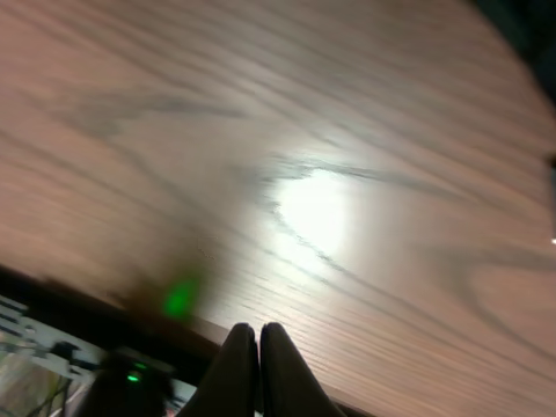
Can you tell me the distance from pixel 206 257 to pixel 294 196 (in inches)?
2.99

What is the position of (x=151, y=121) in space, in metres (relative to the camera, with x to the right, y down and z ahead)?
(-0.065, -0.045, 0.189)

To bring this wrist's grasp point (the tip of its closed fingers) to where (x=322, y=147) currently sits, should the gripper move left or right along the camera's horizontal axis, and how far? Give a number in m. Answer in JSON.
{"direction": "right", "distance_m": 0.027}

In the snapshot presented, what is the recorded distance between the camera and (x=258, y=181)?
0.644ft

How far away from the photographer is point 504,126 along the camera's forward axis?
0.157 m

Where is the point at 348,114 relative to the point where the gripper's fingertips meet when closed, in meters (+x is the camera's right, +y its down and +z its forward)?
(0.037, -0.075, 0.072)

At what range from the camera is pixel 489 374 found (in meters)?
0.243

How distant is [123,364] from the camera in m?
0.280

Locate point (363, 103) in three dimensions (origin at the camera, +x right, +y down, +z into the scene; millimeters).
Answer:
(36, -45, 163)

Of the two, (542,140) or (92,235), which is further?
(92,235)

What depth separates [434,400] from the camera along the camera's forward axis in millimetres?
268

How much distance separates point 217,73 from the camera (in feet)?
0.552

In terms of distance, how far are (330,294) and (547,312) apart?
11.4 centimetres

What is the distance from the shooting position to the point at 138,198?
219mm

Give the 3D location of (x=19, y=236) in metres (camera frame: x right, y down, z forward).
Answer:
(-0.190, 0.021, 0.264)

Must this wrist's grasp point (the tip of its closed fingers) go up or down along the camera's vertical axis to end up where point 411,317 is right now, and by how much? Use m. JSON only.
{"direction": "down", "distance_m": 0.031}

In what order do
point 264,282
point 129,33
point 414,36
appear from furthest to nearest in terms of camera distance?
point 264,282, point 129,33, point 414,36

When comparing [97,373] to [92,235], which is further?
[97,373]

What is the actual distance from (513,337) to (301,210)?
0.144m

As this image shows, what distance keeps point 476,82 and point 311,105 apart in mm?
65

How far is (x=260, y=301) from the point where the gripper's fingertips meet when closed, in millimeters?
156

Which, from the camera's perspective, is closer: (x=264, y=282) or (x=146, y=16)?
(x=146, y=16)

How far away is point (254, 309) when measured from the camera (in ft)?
0.834

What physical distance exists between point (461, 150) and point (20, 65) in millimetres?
218

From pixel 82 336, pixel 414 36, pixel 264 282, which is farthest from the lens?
pixel 82 336

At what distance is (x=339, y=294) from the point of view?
0.230m

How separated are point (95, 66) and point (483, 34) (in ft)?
0.551
